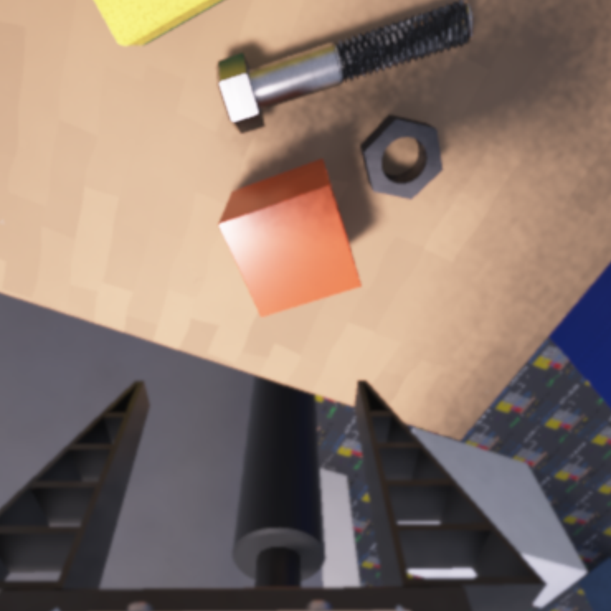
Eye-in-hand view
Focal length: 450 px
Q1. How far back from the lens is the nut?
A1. about 25.3 cm

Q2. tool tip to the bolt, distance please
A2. about 16.4 cm

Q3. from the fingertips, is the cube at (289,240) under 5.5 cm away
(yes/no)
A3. no

